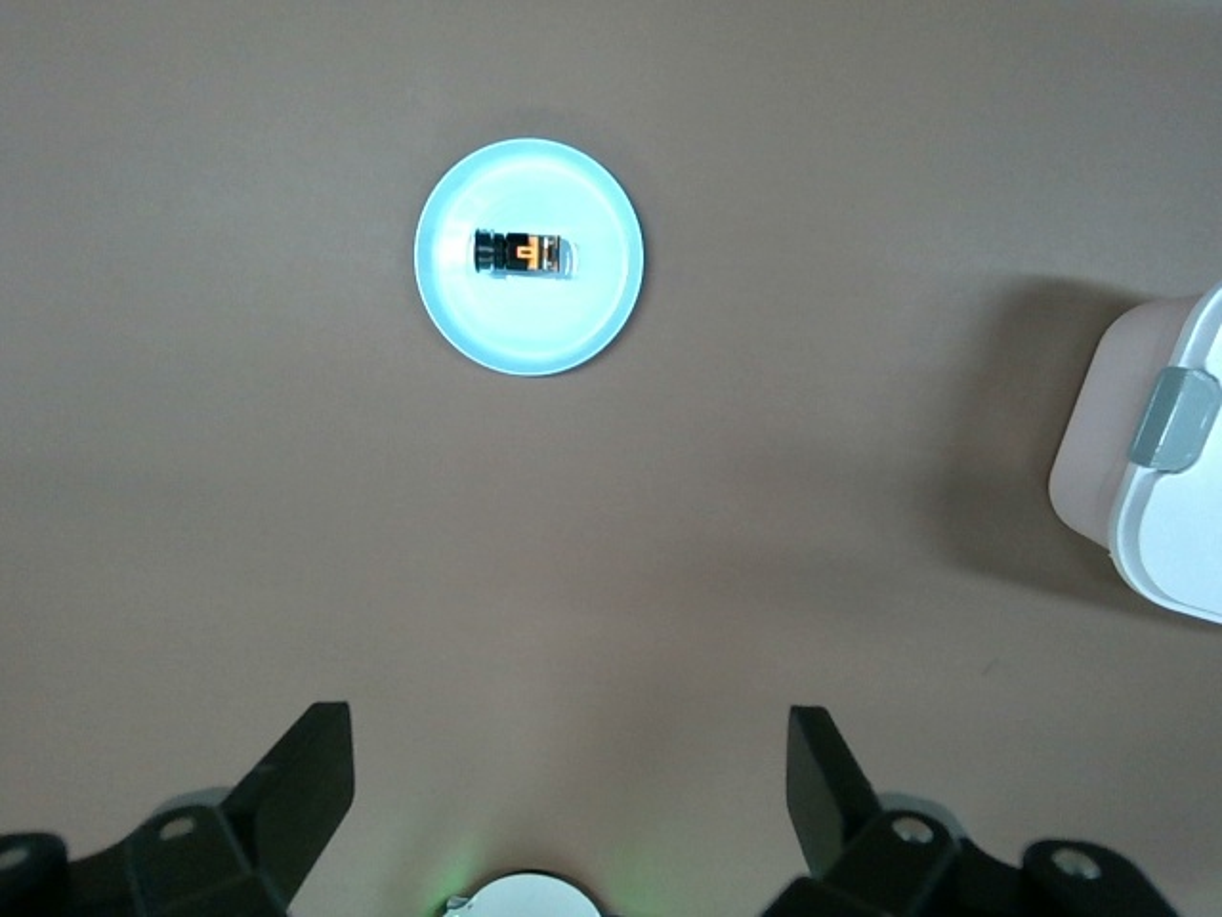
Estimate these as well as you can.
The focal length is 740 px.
width of the blue plate at (524, 325) in metres? No need to be exact. Format: JSON
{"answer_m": 0.18}

How far does the blue plate at (524, 325) lie from the point of view of this shot in metres? No need to be exact. Format: JSON
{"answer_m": 0.61}

